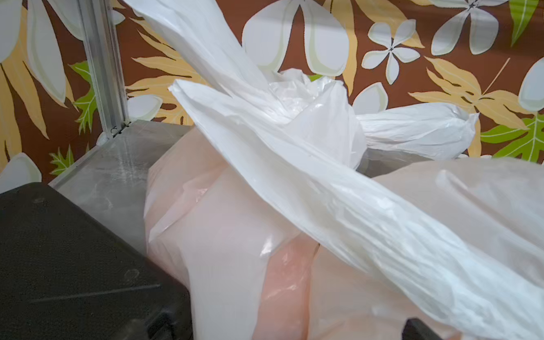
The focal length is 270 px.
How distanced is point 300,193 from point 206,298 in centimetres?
7.5

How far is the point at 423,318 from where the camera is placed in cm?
11.2

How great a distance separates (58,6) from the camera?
39.2 cm

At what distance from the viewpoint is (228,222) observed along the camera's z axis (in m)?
0.149

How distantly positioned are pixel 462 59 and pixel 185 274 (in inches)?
21.67

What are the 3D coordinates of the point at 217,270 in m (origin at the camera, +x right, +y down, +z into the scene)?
(-0.029, 0.049, 0.142)

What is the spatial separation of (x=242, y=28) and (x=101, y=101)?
0.276 meters

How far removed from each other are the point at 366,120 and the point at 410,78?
31.7 cm

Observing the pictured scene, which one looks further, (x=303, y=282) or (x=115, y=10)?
(x=115, y=10)

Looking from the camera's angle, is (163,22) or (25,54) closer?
(163,22)

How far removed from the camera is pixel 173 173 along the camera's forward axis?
212mm

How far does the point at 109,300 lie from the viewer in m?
0.151

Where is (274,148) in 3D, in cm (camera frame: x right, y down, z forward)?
(0.1, -0.8, 11.5)

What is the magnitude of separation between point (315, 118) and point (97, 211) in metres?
0.264

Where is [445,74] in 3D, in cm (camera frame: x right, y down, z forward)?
(30.8, -15.8, 49.3)

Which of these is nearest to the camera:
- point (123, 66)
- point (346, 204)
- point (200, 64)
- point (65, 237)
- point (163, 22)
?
point (346, 204)

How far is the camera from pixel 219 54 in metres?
0.157

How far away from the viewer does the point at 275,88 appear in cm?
22.2

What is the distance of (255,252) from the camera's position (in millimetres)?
140

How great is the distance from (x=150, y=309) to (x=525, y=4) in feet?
2.076

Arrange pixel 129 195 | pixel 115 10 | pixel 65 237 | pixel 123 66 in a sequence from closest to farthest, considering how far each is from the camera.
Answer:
pixel 65 237
pixel 129 195
pixel 115 10
pixel 123 66

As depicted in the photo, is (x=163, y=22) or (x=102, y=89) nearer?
(x=163, y=22)

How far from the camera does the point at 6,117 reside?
1.066 ft
